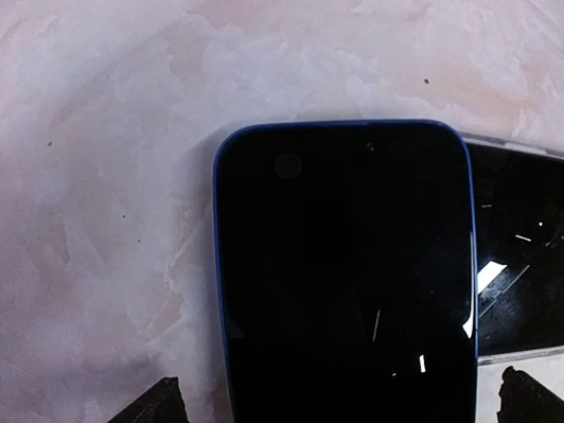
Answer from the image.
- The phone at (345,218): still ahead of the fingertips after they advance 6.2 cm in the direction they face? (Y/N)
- N
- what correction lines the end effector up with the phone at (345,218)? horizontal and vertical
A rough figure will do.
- Right 0 cm, then up 4 cm
